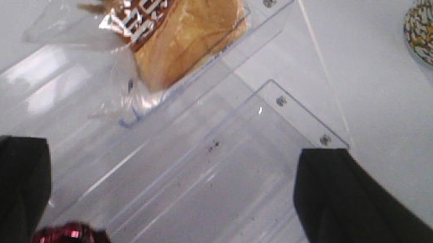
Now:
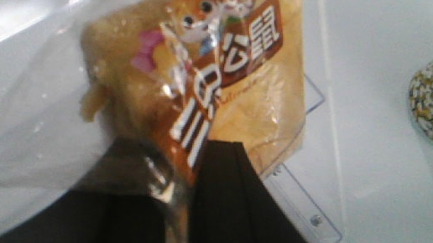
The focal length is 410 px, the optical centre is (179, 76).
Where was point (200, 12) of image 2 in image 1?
moved
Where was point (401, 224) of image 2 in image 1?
[413, 142]
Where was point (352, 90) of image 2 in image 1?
[348, 34]
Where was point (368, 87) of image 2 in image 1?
[364, 30]
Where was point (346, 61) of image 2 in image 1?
[340, 11]
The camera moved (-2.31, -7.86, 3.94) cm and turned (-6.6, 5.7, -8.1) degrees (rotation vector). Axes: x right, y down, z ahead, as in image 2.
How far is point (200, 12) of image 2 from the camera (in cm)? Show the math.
In image 1: it moved, so can't triangulate
Estimated depth ≈ 11.5 cm
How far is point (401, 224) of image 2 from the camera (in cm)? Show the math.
In image 1: (413, 142)
Lens distortion: small
Without the rotation = (413, 142) rotated by (6.6, -5.7, 8.1) degrees = (351, 120)
Shift in y = 120 − 224 = -104 px
Pixels from centre = 120 − 76 = 44 px
Depth = (focal length × move down − pixels from centre × move ahead) / shift = (410 × (-7.86) − 44 × 3.94) / (-104) = (-3222.6 − 173.36) / (-104) = -3395.96 / (-104) = 32.7 cm
